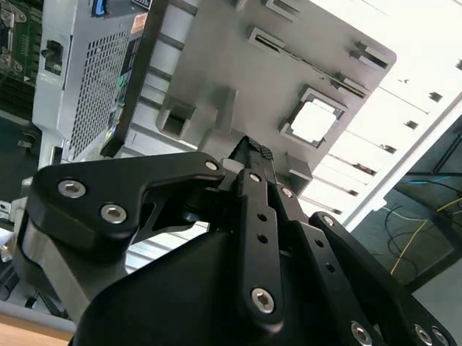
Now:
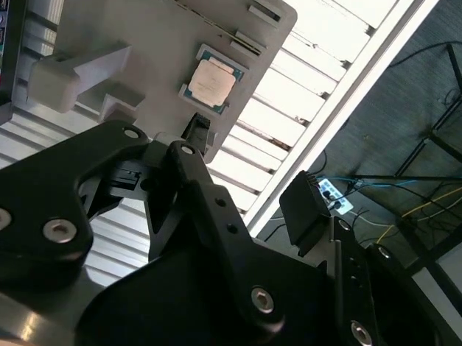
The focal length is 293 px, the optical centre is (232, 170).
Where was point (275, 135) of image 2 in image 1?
[361, 161]
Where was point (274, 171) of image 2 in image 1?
[356, 193]
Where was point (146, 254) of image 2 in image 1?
hidden
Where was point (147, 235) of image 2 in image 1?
hidden
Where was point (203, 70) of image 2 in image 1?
[306, 110]
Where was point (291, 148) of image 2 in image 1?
[375, 172]
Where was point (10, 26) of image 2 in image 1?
[133, 80]
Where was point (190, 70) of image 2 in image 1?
[294, 111]
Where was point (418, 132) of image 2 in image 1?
[454, 128]
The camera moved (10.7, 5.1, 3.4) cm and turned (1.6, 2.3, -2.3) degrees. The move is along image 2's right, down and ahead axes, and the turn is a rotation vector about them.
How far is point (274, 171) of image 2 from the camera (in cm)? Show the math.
Same point in image 1: (356, 193)
Lens distortion: small
Without the rotation = (356, 193) rotated by (-1.6, -2.3, 2.3) degrees = (342, 205)
Parallax in x = 342 − 274 = 68 px
Pixels from centre = 342 − 232 = 110 px
Depth = (focal length × move right − pixels from centre × move ahead) ÷ parallax = (293 × 10.7 − 110 × 3.4) ÷ 68 = (3135.1 − 374) ÷ 68 = 2761.1 ÷ 68 = 40.6 cm
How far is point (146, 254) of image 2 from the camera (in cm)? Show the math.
Same point in image 1: hidden, so can't triangulate
Estimated depth ≈ 48.6 cm
